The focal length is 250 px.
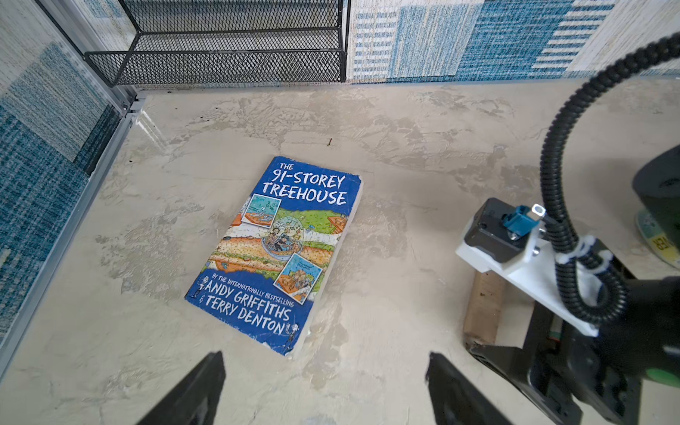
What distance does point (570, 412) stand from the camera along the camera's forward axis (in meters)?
0.190

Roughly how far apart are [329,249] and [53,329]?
0.308 meters

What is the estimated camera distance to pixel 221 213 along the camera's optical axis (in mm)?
326

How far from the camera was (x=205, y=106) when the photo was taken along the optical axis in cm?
42.1

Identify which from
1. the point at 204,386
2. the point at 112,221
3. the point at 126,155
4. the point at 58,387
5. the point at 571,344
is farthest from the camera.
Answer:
the point at 126,155

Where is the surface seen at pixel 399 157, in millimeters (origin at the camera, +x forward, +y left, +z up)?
(378, -87, 78)

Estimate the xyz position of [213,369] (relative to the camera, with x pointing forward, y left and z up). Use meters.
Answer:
(0.084, 0.043, -0.049)

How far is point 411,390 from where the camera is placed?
249 mm

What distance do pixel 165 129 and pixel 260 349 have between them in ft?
1.174

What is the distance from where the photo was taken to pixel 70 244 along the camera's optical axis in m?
0.301

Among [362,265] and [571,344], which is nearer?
[571,344]

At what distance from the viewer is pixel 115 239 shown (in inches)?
12.03

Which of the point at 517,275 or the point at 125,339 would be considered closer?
the point at 517,275

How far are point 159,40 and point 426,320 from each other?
20.74 inches

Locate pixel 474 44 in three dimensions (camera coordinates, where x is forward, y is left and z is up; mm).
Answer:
(442, -234, 277)

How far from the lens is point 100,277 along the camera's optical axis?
283mm

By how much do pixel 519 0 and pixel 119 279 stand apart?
26.38 inches

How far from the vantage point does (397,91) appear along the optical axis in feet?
1.467

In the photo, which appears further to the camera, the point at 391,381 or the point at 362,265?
the point at 362,265

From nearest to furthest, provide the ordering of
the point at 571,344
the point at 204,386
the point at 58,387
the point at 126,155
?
the point at 204,386
the point at 571,344
the point at 58,387
the point at 126,155

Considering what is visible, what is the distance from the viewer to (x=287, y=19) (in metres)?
0.379

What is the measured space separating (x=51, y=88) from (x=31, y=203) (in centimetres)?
16.5
